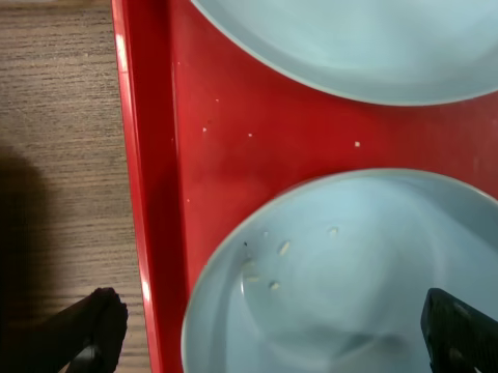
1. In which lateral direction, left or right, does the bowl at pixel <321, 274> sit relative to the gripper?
right
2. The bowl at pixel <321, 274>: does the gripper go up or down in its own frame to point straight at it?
down
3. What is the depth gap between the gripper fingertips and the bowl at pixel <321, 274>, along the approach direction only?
4.7 cm
